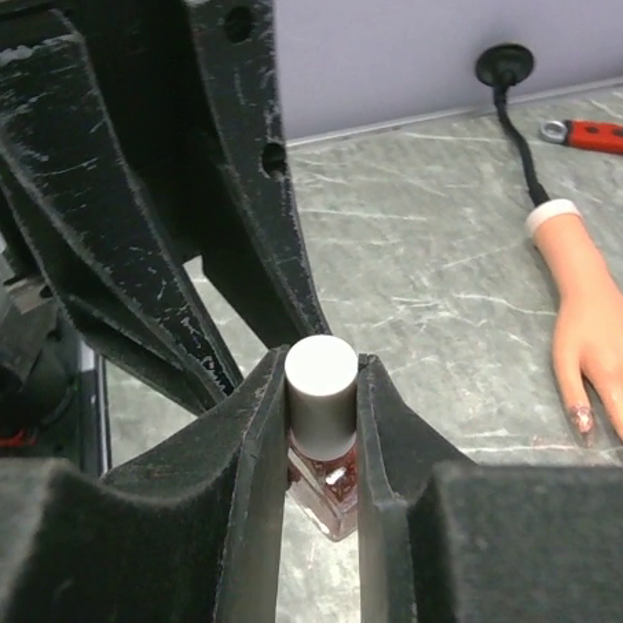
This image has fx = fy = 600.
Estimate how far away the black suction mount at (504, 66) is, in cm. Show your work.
Actual size ≈ 6.4 cm
Edge pixels: (476, 66), (534, 66)
Size in pixels = 534 - 476 = 58 px
Distance from the camera = focal length · actual size / size in pixels = 600 · 6.4 / 58 = 66.2 cm
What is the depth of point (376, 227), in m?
0.58
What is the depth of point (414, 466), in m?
0.08
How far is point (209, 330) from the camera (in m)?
0.14
